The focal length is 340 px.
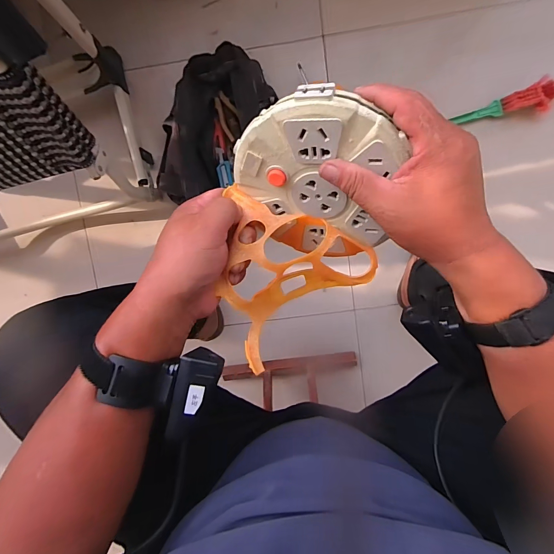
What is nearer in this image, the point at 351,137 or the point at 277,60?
the point at 351,137

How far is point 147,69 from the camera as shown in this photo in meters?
0.723

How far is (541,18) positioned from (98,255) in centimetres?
118.0

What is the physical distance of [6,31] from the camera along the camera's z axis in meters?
0.361

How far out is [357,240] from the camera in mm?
319

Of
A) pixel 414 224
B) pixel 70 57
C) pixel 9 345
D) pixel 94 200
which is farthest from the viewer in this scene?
pixel 94 200

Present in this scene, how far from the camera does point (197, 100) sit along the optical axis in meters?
0.675

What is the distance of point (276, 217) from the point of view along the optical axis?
0.311 meters

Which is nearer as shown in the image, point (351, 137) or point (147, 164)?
point (351, 137)

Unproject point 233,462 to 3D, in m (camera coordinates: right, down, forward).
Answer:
(-0.045, 0.192, 0.357)

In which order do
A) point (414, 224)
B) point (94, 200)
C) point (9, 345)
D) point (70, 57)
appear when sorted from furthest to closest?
point (94, 200) > point (70, 57) > point (9, 345) > point (414, 224)

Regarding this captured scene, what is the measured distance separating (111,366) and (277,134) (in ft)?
0.712

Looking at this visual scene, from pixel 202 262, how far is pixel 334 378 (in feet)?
2.024

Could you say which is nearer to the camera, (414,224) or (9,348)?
(414,224)

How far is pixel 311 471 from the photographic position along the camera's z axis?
1.008 ft

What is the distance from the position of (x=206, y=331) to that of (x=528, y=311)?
1.969ft

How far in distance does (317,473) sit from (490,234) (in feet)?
0.797

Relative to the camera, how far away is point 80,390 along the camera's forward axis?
262 millimetres

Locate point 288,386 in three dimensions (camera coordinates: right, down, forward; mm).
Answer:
(26, 254, 798)

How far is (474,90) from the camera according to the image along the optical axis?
3.014 ft

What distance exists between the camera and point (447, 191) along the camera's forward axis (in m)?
0.224

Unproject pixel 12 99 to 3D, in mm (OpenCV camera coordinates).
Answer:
(-344, -231, 442)

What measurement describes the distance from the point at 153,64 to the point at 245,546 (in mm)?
836
